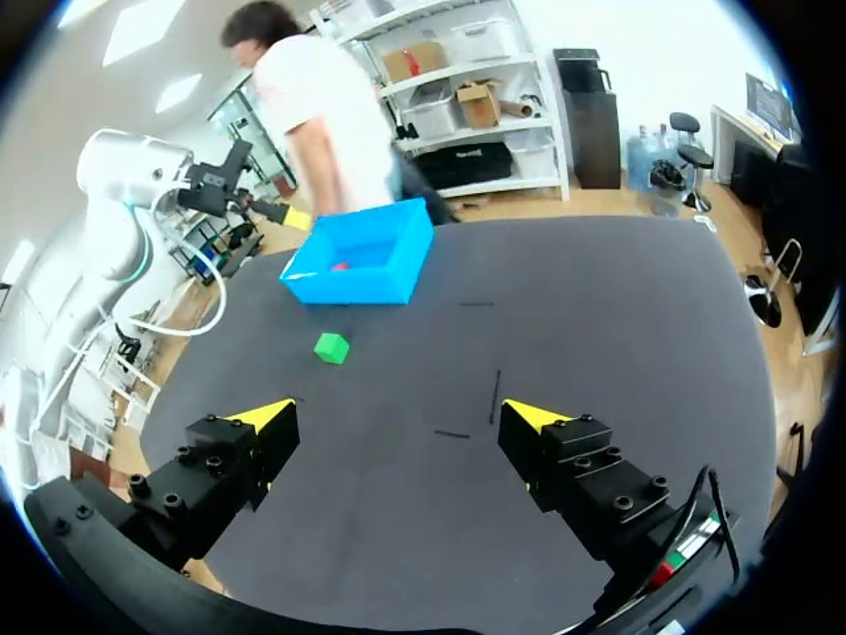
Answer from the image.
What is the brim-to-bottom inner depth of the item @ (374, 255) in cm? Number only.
7.2
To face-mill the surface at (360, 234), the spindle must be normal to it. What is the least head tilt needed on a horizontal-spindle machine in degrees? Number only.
5
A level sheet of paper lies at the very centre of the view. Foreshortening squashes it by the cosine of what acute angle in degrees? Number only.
43
